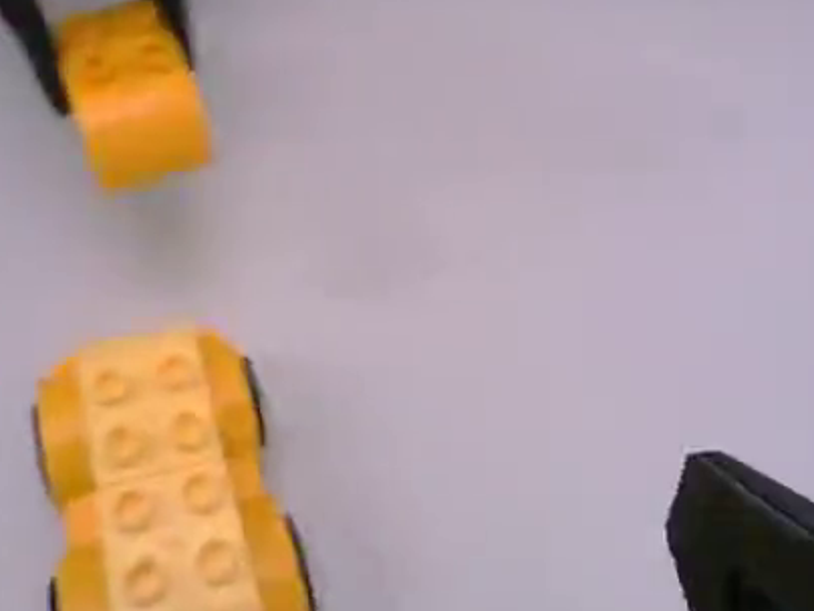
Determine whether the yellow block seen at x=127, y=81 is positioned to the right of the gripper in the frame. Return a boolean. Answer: False
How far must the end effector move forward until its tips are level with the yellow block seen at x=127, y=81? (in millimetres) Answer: 129 mm.
